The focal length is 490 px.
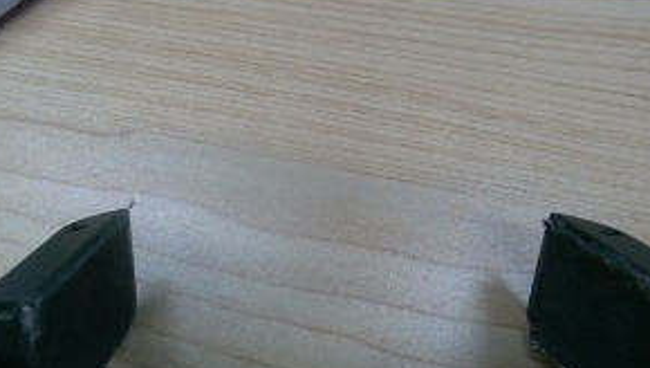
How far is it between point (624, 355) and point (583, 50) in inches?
3.99

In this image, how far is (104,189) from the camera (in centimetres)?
11.1

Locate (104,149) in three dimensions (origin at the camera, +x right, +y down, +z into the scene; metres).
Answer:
(-0.054, -0.009, 0.116)

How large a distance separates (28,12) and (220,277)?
10.4 cm

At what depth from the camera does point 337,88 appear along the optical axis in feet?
0.432

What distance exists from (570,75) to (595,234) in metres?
0.075

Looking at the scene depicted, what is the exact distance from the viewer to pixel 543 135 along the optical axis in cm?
12.8

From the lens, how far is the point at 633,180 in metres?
0.122

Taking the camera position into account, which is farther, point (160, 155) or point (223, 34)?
point (223, 34)

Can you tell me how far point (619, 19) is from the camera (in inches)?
6.01

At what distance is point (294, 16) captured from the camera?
14.5 cm

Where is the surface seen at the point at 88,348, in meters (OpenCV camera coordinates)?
(-0.036, 0.025, 0.069)

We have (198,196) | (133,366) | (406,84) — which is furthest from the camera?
(406,84)

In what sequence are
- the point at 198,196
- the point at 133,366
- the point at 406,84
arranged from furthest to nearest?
the point at 406,84 > the point at 198,196 > the point at 133,366

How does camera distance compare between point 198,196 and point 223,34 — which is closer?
point 198,196

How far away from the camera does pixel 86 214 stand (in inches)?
4.21

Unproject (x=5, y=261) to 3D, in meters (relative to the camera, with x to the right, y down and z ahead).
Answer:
(-0.070, 0.017, 0.100)

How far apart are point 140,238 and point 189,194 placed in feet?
0.050

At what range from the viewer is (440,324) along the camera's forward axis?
100 mm

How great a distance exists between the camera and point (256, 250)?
10.5 cm

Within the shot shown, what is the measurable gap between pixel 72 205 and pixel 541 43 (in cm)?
13.2

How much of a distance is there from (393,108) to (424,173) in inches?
0.81
